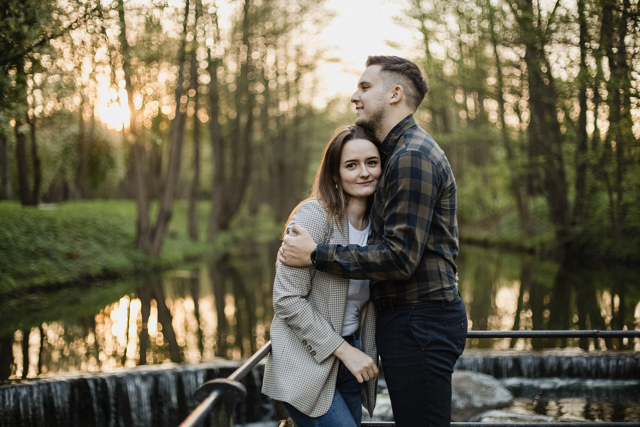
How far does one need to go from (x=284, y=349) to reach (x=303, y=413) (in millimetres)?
255

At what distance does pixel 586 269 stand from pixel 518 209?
250 inches

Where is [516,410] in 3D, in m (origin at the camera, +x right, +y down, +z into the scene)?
(2.24, 2.24, 5.98)

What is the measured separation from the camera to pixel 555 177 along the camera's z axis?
15.7 meters

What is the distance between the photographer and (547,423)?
291 centimetres

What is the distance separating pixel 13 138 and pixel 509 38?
15001 millimetres

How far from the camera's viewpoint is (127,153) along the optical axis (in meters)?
29.1

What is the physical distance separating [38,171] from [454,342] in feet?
59.5

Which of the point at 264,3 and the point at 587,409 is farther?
the point at 264,3

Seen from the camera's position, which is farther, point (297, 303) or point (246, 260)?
point (246, 260)

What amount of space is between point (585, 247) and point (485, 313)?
309 inches

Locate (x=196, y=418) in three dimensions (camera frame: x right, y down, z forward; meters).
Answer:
(-0.33, 0.55, 1.41)

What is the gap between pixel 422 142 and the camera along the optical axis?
2064 mm

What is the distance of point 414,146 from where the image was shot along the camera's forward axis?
2041 millimetres

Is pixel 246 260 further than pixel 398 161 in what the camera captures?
Yes

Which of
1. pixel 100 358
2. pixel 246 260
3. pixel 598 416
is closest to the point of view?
pixel 598 416

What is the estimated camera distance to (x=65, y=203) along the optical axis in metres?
22.5

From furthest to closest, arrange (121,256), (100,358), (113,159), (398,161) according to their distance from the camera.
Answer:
(113,159)
(121,256)
(100,358)
(398,161)

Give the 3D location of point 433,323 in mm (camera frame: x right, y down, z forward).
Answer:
(436, 424, 2020)

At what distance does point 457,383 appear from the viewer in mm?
6203

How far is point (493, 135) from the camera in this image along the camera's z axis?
1809 centimetres

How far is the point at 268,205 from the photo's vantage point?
46250mm

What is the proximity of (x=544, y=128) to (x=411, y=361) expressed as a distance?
15.1 meters
